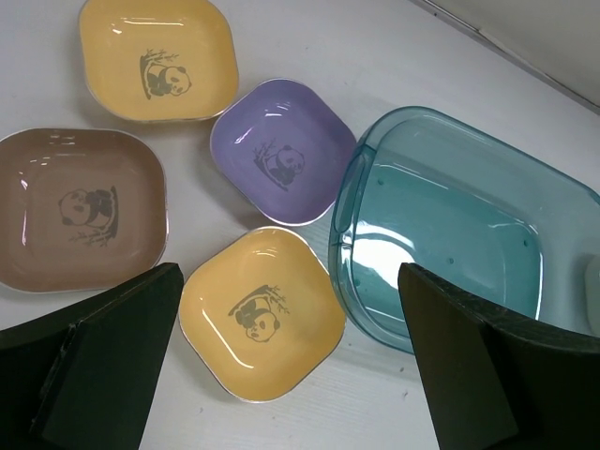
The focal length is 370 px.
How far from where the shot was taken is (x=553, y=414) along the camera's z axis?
61mm

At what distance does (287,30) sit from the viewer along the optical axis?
17.61 inches

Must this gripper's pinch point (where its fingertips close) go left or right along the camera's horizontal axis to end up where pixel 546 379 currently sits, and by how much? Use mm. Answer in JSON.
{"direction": "right", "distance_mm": 47}

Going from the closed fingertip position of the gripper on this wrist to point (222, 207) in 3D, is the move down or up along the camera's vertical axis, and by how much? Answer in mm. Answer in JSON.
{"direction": "up", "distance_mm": 40}

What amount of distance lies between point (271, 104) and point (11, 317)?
0.316m

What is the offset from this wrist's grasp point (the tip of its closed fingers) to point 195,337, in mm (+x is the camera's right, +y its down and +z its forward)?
(-92, 81, 184)

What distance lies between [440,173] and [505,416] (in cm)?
44.2

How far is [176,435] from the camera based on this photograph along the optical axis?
13.05 inches

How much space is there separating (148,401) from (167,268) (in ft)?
0.150

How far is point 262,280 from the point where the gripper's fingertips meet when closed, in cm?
23.6

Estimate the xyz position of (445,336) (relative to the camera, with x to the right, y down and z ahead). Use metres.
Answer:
(0.041, 0.030, 0.104)

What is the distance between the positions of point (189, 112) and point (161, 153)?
55mm

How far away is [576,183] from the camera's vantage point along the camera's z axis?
0.440 metres

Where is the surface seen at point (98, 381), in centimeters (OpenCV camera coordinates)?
(-5.1, 3.8, 9.1)

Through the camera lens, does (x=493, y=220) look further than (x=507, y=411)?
Yes

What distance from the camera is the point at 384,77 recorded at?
48.1 cm

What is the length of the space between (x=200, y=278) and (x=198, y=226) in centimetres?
5.7

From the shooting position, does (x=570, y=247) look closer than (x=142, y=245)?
No

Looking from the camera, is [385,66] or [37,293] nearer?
[37,293]

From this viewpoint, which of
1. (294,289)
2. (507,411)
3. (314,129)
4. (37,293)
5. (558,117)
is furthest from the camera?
(558,117)

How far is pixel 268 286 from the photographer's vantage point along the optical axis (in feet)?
1.251

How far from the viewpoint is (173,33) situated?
1.291 feet

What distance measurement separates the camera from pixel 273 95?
1.308ft

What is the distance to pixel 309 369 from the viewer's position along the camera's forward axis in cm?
34.7

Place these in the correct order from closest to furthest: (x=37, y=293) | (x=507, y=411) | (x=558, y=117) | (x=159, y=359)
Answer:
(x=507, y=411) → (x=159, y=359) → (x=37, y=293) → (x=558, y=117)

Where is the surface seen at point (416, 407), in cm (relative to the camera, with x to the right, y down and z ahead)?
(12.8, 19.9, 40.9)

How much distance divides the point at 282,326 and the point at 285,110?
0.778 ft
